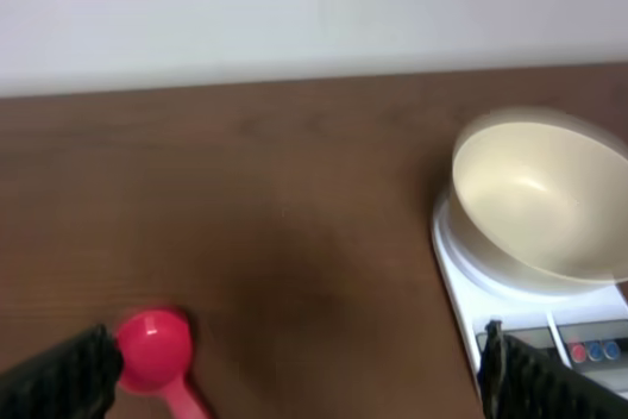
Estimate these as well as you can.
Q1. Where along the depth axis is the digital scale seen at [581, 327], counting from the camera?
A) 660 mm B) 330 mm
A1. B

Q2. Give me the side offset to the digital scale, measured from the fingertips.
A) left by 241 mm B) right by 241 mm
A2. B

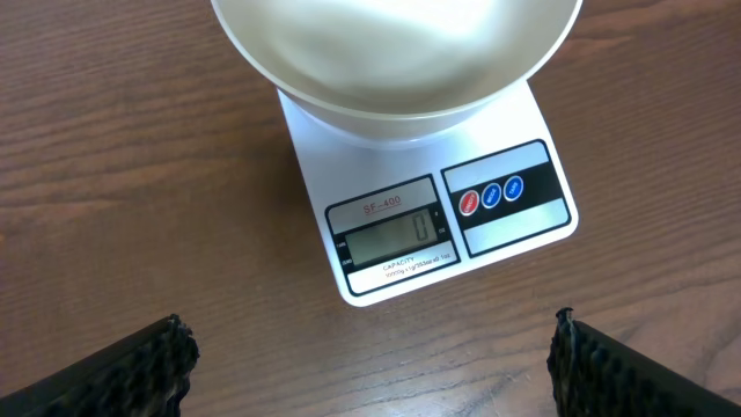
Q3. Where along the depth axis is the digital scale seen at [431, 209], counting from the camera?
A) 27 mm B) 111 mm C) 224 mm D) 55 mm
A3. C

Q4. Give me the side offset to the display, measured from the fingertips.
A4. right by 18 mm

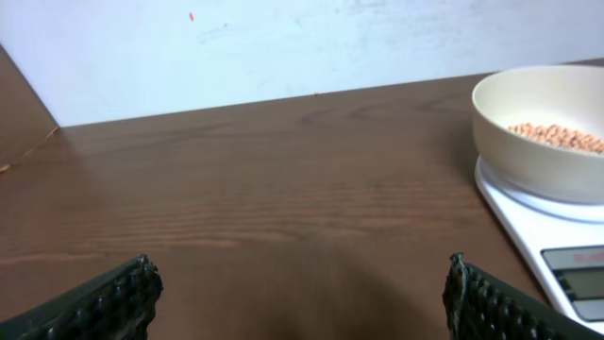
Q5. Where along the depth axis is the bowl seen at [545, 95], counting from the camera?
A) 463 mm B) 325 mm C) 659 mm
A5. B

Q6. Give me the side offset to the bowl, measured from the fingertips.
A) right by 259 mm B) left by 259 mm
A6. A

